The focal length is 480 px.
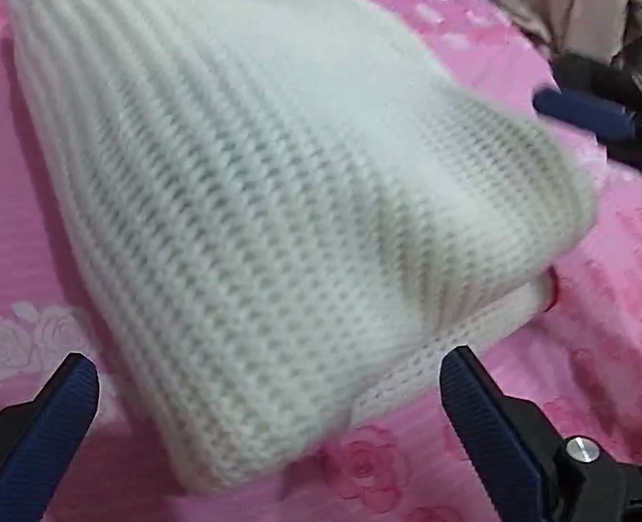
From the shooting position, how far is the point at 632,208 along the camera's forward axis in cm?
44.5

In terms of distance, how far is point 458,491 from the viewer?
180 millimetres

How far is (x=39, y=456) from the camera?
0.075 metres

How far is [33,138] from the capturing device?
19.4 centimetres

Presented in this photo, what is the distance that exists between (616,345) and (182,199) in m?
0.304

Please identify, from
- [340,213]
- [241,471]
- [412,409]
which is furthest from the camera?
[412,409]

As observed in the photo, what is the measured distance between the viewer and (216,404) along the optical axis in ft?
0.400

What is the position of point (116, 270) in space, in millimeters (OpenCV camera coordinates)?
(-63, 4, 141)

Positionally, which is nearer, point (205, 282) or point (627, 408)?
point (205, 282)

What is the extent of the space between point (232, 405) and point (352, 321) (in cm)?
4.2

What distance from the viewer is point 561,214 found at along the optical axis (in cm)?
17.2

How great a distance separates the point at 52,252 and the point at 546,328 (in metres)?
0.265

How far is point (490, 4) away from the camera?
0.628 meters

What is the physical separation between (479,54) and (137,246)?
1.570 ft

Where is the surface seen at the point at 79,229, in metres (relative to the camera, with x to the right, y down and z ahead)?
(-0.082, -0.010, 0.148)

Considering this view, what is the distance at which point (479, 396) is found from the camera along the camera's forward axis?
0.321 feet

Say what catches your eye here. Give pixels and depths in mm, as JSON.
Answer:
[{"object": "cream knitted sweater", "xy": [268, 197], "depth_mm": 137}]

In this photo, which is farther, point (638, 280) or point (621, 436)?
point (638, 280)
